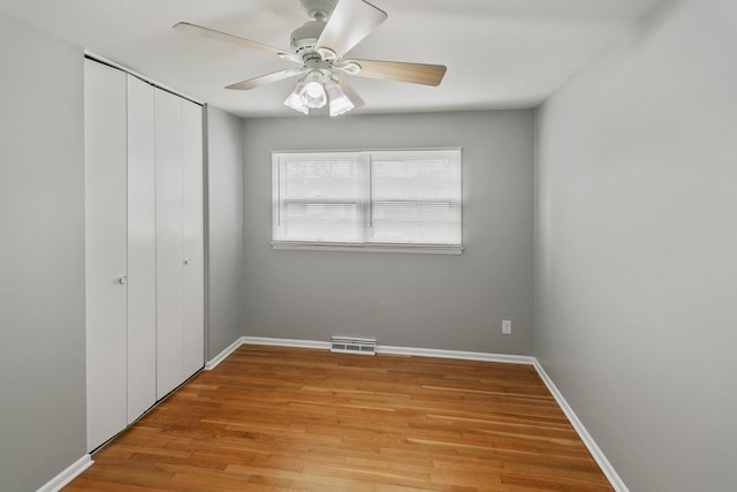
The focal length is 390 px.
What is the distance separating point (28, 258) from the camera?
1888mm

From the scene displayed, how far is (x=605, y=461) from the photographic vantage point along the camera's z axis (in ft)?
7.09

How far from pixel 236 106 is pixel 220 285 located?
65.2 inches

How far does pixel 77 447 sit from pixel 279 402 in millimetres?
1223

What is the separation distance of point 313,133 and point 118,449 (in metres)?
3.01

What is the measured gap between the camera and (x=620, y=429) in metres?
2.02

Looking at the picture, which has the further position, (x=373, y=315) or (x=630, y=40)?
(x=373, y=315)

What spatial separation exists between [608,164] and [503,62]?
882 millimetres

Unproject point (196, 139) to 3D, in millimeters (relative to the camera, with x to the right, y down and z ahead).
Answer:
(-1460, -898, 3291)

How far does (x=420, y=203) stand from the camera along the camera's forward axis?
3773 mm

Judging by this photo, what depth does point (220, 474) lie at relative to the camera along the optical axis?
2.15m

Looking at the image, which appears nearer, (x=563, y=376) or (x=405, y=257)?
(x=563, y=376)

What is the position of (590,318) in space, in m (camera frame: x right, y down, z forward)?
(1.36, 0.45, 2.38)

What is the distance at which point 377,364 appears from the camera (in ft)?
12.0

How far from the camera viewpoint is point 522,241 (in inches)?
143

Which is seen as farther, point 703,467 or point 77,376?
point 77,376

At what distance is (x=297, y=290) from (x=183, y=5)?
2.80 metres

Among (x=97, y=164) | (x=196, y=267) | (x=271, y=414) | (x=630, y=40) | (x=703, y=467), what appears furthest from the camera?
(x=196, y=267)

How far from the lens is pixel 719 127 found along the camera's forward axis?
134 centimetres

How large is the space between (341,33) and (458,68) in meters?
1.34

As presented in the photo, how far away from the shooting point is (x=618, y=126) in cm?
202

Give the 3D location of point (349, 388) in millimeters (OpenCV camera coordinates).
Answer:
(-155, 1166, 3170)

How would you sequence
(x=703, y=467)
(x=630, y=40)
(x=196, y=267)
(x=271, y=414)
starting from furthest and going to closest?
(x=196, y=267) → (x=271, y=414) → (x=630, y=40) → (x=703, y=467)
